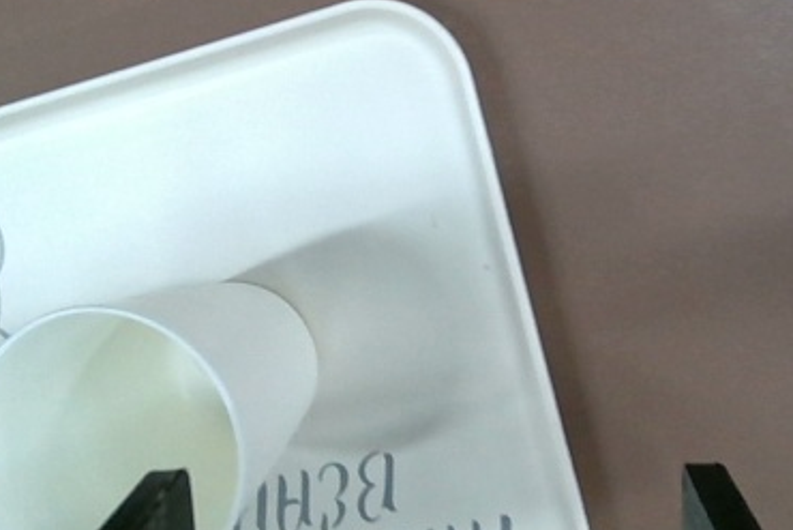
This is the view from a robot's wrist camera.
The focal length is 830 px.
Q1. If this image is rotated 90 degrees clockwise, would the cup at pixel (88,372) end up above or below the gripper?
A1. above

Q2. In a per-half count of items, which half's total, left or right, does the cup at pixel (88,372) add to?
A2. left

